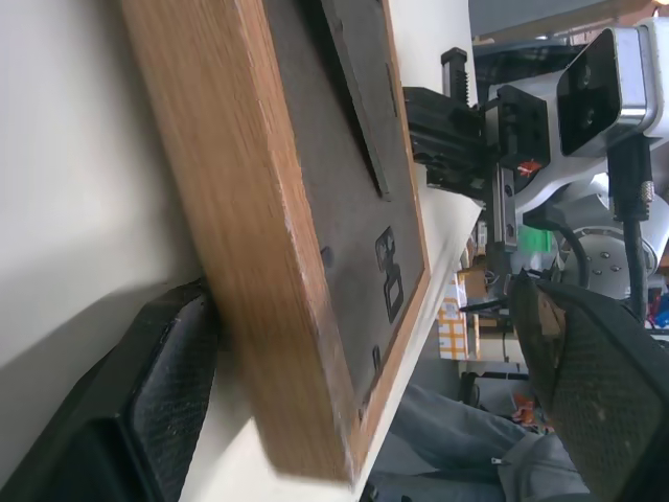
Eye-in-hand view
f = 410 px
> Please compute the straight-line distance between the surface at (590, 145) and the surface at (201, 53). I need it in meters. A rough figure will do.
Somewhere around 0.18 meters.
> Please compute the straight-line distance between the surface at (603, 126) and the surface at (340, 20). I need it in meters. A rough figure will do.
Somewhere around 0.13 meters.
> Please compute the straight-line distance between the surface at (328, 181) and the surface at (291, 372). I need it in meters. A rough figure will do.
Somewhere around 0.05 meters.
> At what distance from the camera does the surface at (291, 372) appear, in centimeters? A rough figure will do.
9 centimeters or so.
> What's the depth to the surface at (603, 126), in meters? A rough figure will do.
About 0.17 meters from the camera.
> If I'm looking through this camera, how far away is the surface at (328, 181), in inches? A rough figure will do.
It's roughly 4 inches from the lens.
